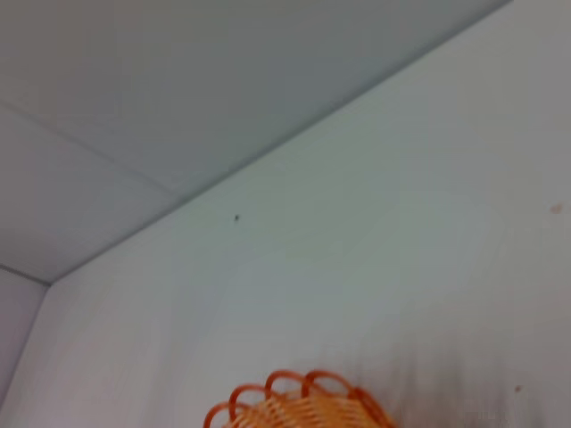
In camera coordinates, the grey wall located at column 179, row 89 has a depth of 43 cm.
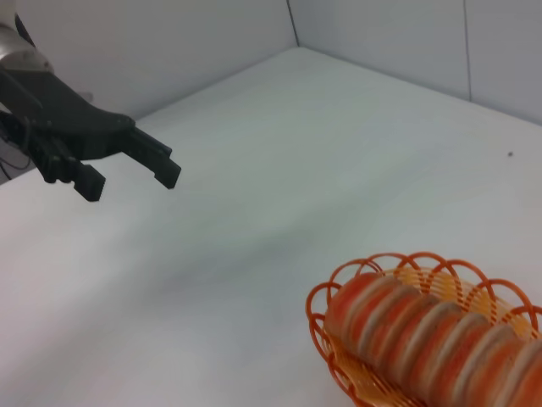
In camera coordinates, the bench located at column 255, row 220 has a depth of 53 cm.
